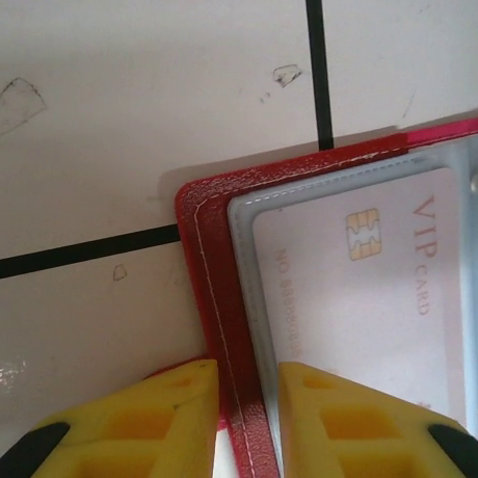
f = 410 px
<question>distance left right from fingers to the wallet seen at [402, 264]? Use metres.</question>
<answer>0.038 metres right.</answer>
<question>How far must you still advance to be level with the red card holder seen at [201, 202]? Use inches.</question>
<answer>0.5 inches.</answer>
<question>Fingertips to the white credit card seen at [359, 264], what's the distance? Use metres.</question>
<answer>0.037 metres.</answer>
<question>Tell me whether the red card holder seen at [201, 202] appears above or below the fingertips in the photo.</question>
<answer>Above.</answer>
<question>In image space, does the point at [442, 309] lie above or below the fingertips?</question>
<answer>Above.</answer>
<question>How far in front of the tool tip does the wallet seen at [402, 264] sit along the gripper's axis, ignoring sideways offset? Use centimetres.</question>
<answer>1.8 centimetres.</answer>
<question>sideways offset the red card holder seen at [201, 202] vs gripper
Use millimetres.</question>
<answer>10 millimetres left.</answer>
